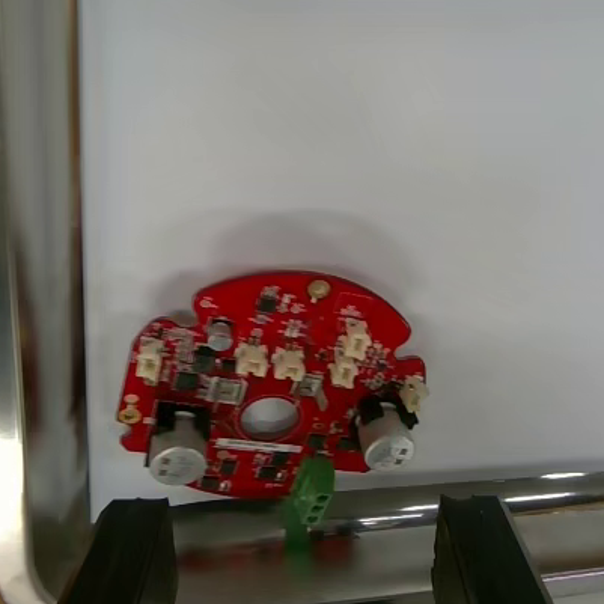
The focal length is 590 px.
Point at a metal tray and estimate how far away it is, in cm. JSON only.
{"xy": [8, 222], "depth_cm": 13.1}
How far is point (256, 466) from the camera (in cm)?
19.4
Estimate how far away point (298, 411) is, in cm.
18.5
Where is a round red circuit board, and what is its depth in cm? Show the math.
Location: (273, 402)
Edges: (124, 384), (407, 384)
Size in the image = 407 - 124 = 283 px
Physical size ≈ 8.5 cm
Depth = focal length × physical size / size in the image = 590 × 8.5 / 283 = 17.7 cm
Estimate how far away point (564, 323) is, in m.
0.21
